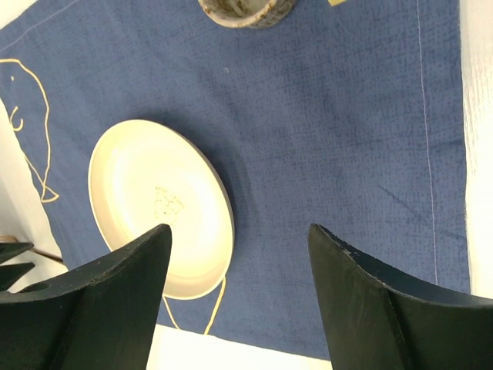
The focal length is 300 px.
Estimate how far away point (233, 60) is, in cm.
24.8
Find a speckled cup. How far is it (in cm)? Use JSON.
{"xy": [228, 13], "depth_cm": 21.7}
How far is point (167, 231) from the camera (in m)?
0.140
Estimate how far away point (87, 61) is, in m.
0.329
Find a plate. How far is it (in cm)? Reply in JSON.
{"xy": [149, 179], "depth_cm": 33.3}
